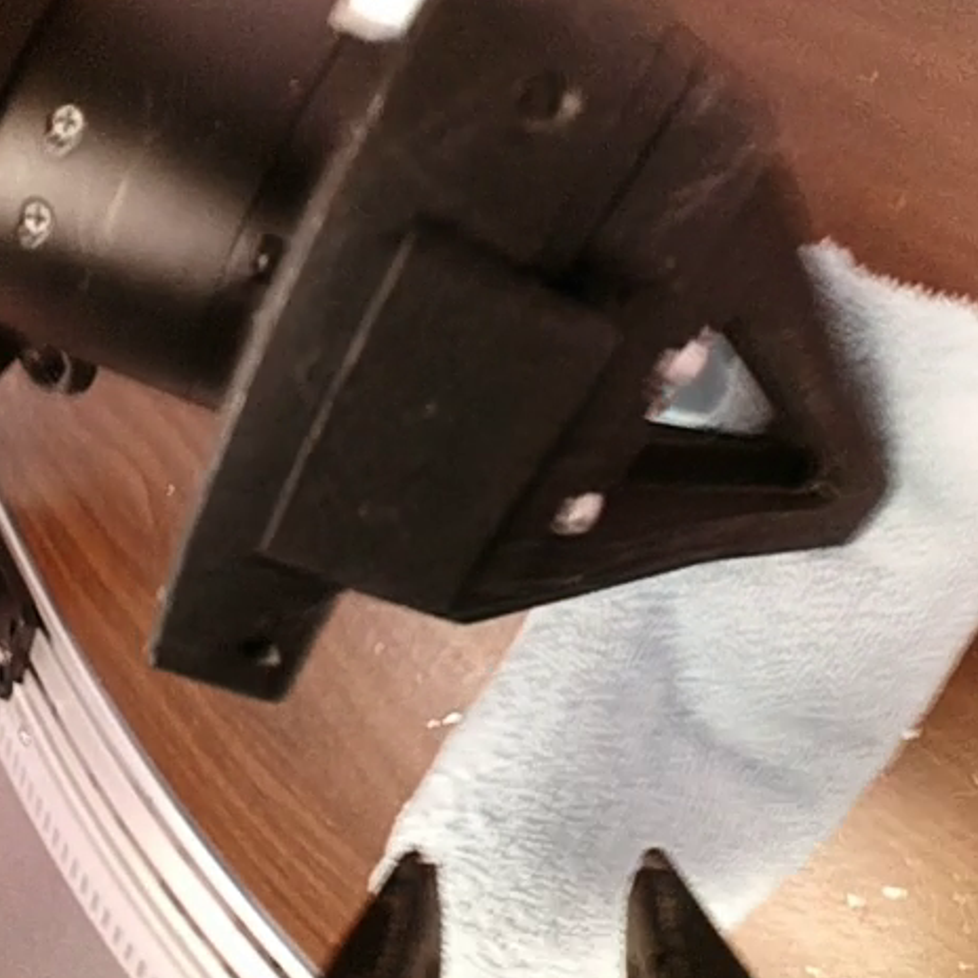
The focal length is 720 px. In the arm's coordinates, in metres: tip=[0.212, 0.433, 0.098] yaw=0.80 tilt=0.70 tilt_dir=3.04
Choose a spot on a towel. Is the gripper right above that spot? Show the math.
Towel: pixel (709, 713)
Where the gripper would land: (624, 809)
Error right in the picture ~ 0.016 m
Error up in the picture ~ 0.018 m
Picture right, in the arm's axes = (cos(yaw), sin(yaw)) = (cos(0.80), sin(0.80)) = (0.697, 0.717)
Picture up, in the arm's axes = (-sin(yaw), cos(yaw)) = (-0.717, 0.697)
Move = error right * picture right + error up * picture up = 0.016 * (0.697, 0.717) + 0.018 * (-0.717, 0.697) = (-0.002, 0.024) m
Target = tip + move = (0.212, 0.433) + (-0.002, 0.024) = (0.210, 0.457) m
Length of the move = sqrt((-0.002)**2 + 0.024**2) = 0.024 m
Lined up (within 0.02 m)? 0.024 >= 0.02, so no
